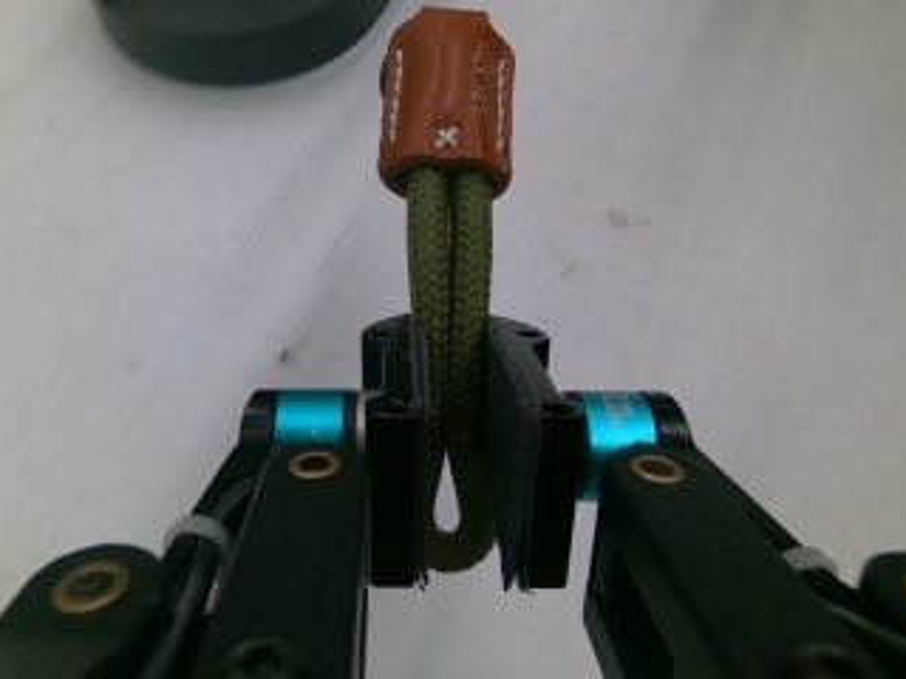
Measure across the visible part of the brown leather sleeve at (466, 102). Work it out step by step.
Real size ≈ 2.0 cm
Endpoints: (384, 100), (512, 104)
Apparent size = sqrt((512 - 384)^2 + (104 - 100)^2) = 128 px
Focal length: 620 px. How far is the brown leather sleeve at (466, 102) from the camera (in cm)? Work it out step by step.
Distance = focal length * real size / apparent size = 620 * 2.0 / 128 = 9.7 cm
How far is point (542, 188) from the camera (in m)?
0.26
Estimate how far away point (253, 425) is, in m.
0.07
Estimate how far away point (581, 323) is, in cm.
23.4
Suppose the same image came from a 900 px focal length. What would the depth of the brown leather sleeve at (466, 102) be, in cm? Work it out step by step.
Distance = focal length * real size / apparent size = 900 * 2.0 / 128 = 14.1 cm
